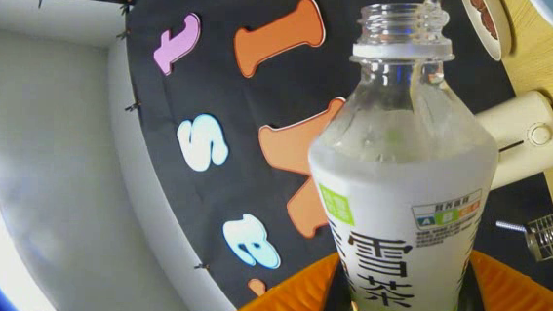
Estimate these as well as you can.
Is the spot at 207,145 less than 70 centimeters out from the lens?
no
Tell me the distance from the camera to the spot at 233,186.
100.2 centimeters
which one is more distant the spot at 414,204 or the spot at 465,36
the spot at 465,36
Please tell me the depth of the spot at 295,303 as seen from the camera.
10.8 centimeters
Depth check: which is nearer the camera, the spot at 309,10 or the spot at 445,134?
the spot at 445,134
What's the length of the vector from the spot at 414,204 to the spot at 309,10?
78.1 centimeters
